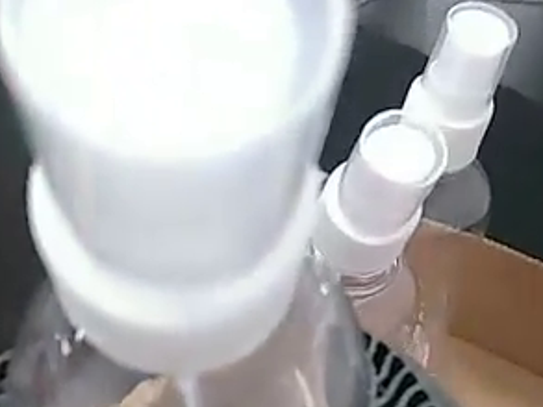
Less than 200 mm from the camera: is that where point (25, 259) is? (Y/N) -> N
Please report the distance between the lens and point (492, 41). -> 205 mm
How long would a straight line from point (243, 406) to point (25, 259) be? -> 266 mm
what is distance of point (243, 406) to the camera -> 94 mm
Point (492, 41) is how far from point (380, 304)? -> 71 mm
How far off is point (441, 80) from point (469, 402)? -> 139 mm
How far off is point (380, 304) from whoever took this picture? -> 219 mm
